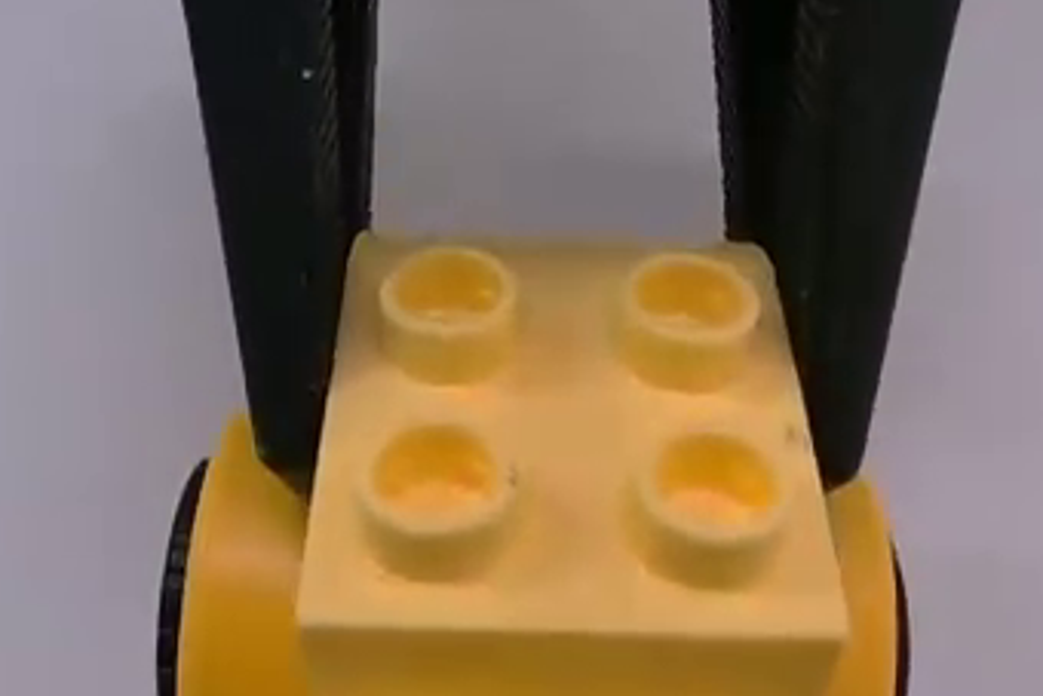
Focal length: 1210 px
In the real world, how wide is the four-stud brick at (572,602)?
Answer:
Something like 1.3 inches.
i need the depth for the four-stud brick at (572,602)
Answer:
Roughly 2.9 inches.
